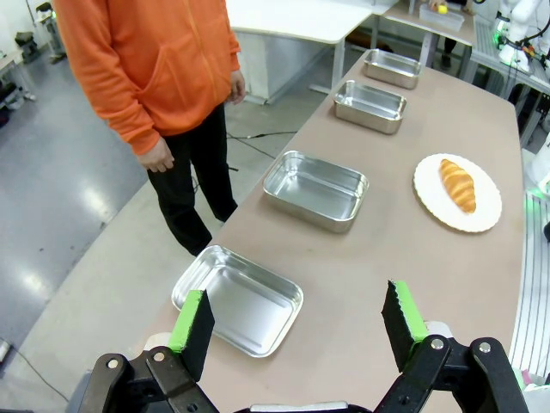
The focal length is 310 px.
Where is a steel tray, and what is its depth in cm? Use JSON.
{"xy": [238, 299], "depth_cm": 50.3}
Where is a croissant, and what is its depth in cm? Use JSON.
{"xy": [457, 184], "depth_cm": 59.0}
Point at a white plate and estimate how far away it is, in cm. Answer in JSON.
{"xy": [429, 194], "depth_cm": 60.7}
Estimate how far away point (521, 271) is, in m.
0.493
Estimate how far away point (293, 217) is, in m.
0.596
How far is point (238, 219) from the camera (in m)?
0.592
